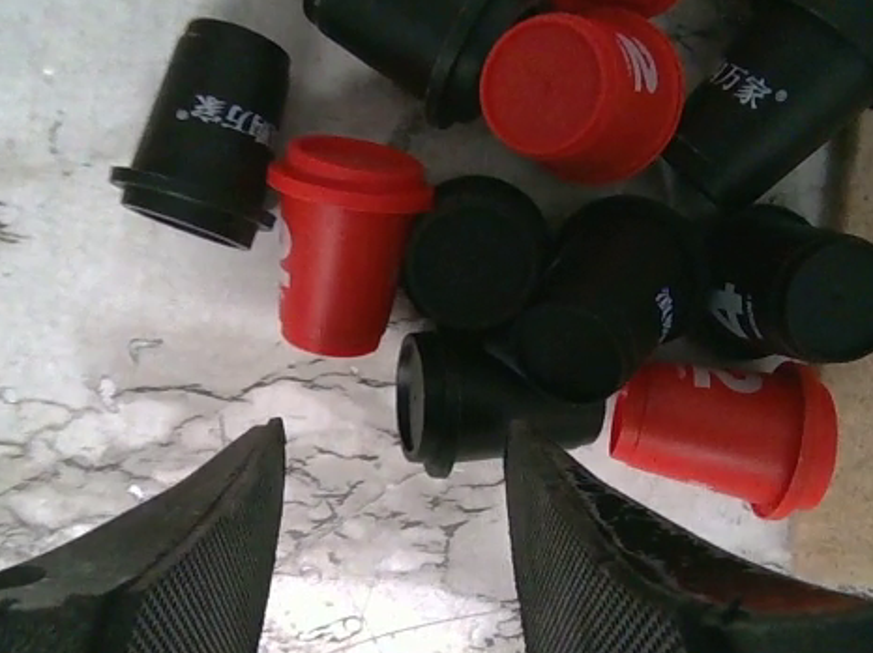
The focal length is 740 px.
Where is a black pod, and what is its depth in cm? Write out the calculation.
Pixel: (195, 178)
Edges: (177, 227), (270, 42)
Apparent span = √((270 - 177)² + (227 - 42)²) = 207 px
True span ≈ 4.5 cm
Depth = focal length · true span / apparent span = 740 · 4.5 / 207 = 16.1 cm
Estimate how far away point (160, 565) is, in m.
0.078
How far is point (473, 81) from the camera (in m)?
0.146
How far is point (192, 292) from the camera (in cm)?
18.7
